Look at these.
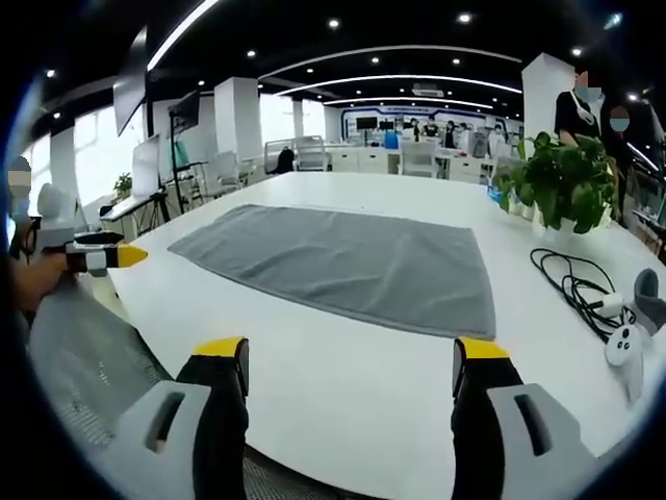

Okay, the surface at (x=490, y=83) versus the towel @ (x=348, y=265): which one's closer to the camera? towel @ (x=348, y=265)
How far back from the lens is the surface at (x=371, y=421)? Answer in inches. 5.7
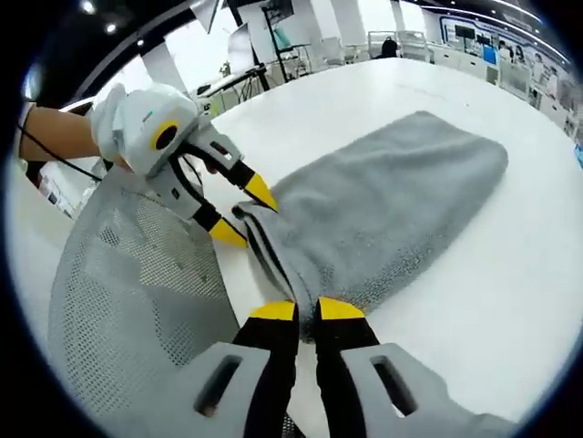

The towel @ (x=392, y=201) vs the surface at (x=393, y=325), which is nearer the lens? surface at (x=393, y=325)
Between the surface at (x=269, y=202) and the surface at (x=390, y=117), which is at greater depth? surface at (x=390, y=117)
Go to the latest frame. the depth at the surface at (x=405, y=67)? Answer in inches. 22.7
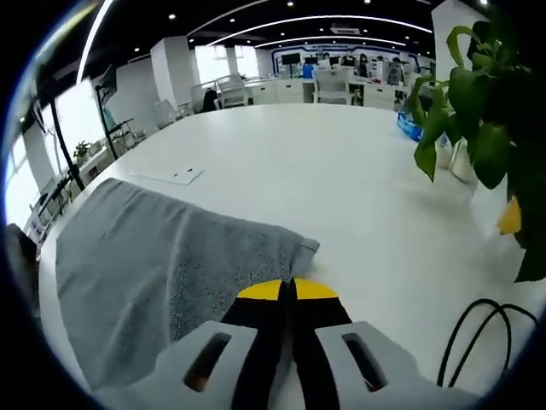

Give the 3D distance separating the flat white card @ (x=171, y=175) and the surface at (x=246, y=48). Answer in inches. 291.9
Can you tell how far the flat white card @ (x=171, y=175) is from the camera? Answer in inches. 12.8
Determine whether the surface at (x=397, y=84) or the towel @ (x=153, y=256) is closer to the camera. towel @ (x=153, y=256)
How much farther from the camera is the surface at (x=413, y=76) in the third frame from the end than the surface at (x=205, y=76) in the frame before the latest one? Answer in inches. 41.3
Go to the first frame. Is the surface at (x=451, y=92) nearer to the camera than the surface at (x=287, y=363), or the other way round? surface at (x=287, y=363)
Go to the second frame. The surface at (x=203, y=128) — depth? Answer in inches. 6.4
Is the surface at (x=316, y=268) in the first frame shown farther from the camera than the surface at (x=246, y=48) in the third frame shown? No.
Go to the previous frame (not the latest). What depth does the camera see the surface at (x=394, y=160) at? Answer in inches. 7.9
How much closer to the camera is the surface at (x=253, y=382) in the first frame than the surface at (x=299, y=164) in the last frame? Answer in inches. 4.3
